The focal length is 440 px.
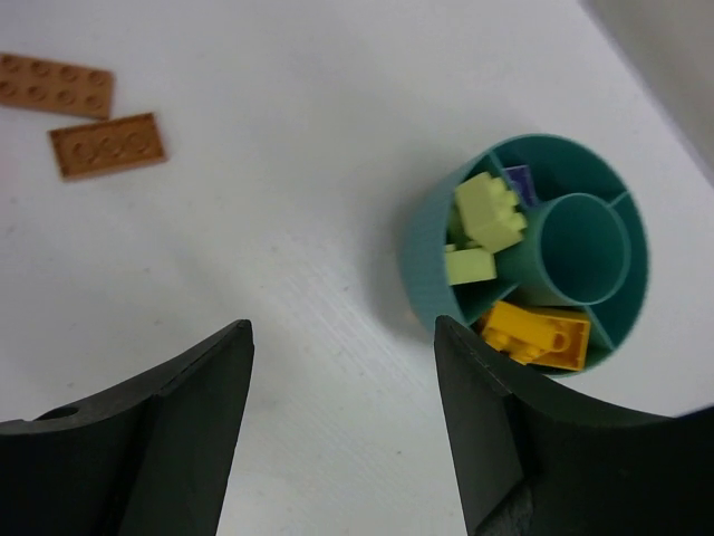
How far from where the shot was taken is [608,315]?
11.54 inches

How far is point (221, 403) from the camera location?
0.11m

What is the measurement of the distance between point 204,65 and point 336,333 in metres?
0.21

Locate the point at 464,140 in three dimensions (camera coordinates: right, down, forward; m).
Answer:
(0.087, -0.108, 0.362)

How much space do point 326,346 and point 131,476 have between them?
0.25 metres

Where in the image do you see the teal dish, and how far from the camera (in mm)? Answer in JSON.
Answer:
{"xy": [424, 269], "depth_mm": 270}

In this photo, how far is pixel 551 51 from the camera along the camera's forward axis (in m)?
0.39

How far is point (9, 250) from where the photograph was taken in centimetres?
27.1

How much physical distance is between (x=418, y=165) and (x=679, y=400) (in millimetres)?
326

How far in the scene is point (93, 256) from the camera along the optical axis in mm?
283

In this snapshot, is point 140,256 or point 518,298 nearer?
point 518,298

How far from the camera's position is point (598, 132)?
400 mm

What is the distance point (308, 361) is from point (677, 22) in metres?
0.45

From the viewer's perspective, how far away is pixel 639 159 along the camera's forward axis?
411 millimetres

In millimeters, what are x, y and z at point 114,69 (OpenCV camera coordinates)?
(-165, -136, 294)

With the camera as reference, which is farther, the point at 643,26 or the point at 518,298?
the point at 643,26

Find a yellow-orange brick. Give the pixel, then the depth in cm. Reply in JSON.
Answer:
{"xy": [536, 333], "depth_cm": 21.7}

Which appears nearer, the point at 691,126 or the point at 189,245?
the point at 189,245

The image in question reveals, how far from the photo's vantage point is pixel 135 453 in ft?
0.23
